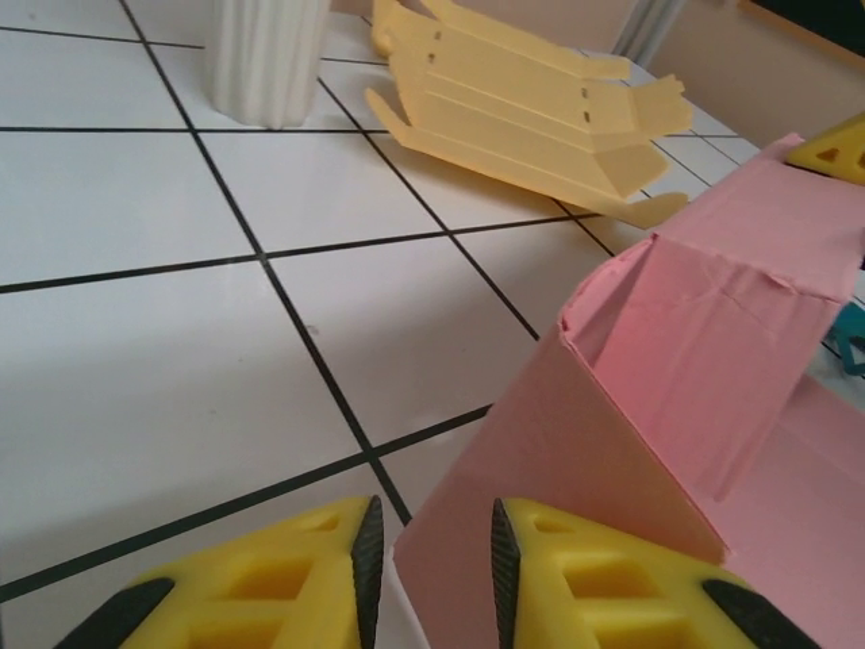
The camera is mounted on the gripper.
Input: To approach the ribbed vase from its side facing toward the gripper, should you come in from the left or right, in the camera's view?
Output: right
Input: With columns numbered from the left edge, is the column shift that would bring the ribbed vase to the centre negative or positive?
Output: positive
